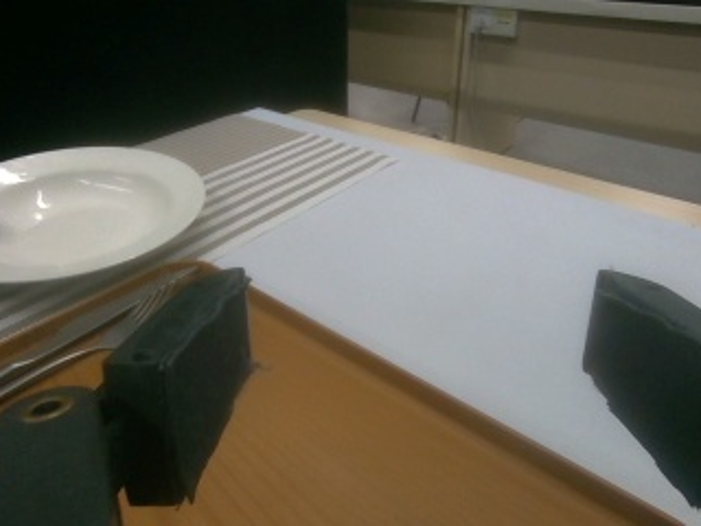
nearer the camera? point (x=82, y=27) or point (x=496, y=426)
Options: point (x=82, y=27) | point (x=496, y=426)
point (x=496, y=426)
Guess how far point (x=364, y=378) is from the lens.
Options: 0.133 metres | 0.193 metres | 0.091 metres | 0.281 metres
0.281 metres
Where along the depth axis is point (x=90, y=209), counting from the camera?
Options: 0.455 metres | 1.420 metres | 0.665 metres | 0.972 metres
0.455 metres
